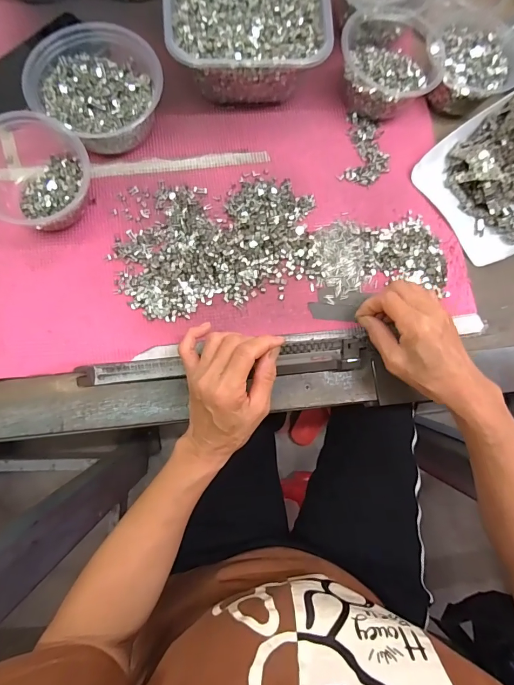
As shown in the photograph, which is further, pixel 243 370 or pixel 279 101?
pixel 279 101

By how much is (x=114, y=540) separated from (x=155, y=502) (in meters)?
0.051

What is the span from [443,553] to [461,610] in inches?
17.58

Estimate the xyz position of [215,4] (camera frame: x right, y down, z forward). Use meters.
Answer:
(-0.046, -0.371, 0.402)

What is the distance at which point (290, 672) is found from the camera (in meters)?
0.256

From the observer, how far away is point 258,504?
0.560m

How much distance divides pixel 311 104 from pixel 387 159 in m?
0.116

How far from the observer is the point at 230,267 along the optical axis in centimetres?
39.6

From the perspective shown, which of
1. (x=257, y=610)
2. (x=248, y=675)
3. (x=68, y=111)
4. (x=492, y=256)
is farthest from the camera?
(x=492, y=256)

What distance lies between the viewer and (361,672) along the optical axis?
10.18 inches

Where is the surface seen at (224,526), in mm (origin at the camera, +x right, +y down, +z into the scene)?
(-47, 262, 523)

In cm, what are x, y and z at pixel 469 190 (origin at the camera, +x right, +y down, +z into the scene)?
(24.9, -17.8, 42.9)

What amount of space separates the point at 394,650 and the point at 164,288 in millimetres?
368

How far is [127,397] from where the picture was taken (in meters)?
0.381

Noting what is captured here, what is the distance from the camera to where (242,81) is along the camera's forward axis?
39.8cm

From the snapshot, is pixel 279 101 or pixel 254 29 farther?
pixel 279 101

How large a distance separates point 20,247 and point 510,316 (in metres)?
0.553

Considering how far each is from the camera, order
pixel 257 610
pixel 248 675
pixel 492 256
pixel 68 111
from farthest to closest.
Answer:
pixel 492 256, pixel 68 111, pixel 257 610, pixel 248 675

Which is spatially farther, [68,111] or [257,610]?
[68,111]

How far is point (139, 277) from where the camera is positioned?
39.2cm

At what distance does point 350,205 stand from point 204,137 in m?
0.191

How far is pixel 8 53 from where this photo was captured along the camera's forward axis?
0.441 meters

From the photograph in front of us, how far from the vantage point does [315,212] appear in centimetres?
42.3
